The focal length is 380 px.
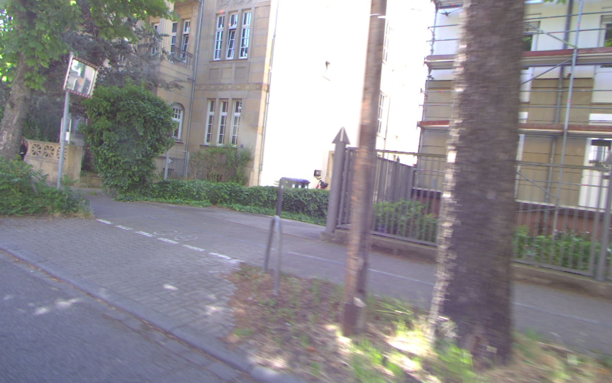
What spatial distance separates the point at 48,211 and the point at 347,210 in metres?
6.18

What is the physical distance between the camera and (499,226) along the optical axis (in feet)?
9.31

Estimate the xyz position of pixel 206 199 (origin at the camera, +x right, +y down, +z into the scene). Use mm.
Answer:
(-3368, 268, 13344)

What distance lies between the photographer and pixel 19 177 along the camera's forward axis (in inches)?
318

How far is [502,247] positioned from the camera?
112 inches

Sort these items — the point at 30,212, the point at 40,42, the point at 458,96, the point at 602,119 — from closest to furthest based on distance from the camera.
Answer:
the point at 458,96, the point at 30,212, the point at 40,42, the point at 602,119

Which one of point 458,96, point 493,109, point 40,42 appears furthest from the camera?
point 40,42

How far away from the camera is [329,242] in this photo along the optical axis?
830 cm

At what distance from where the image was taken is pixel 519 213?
9.54 feet

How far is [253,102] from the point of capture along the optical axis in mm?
17397

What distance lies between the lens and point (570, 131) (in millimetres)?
9945

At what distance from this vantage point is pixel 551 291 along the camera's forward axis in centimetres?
583

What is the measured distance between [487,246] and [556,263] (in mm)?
4789

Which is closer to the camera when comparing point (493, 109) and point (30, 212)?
point (493, 109)

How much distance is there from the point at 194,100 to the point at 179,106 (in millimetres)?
781

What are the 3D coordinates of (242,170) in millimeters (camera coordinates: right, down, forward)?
(-2845, -913, 17435)

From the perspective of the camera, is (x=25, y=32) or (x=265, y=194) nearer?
(x=25, y=32)

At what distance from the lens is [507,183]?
2845mm

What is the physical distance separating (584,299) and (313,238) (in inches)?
204

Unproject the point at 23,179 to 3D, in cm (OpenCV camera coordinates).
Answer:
(-550, -24, 785)

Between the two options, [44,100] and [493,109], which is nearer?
[493,109]

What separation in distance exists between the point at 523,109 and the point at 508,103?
170mm

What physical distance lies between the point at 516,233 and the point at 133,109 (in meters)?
11.2
